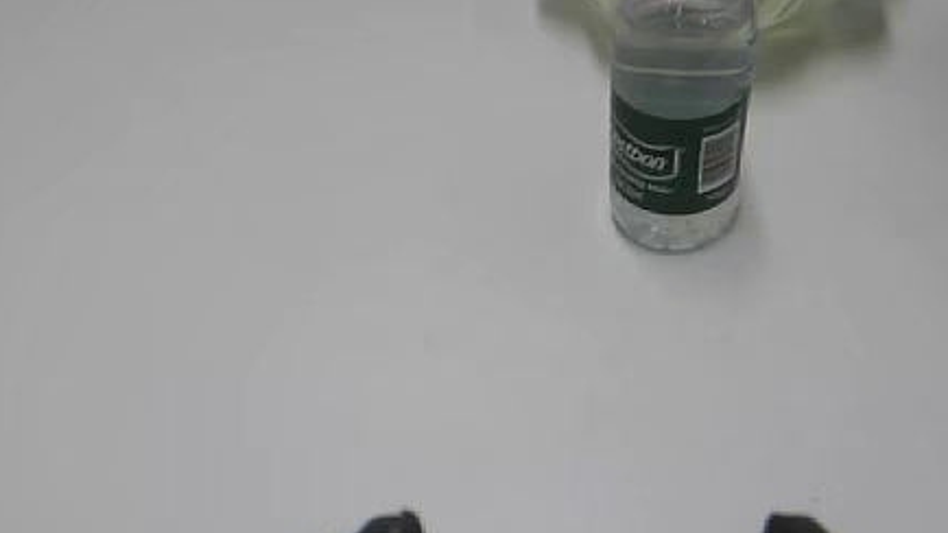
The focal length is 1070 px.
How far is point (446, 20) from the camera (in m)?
0.607
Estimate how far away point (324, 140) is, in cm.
53.9
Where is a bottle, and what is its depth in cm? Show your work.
Location: (686, 5)
Edges: (614, 35), (754, 46)
Size in the image = sqrt((754 - 614)^2 + (46 - 35)^2) = 140 px
True size: about 5.4 cm
Depth = focal length * true size / size in the image = 1070 * 5.4 / 140 = 41.3 cm
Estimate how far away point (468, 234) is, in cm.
49.2
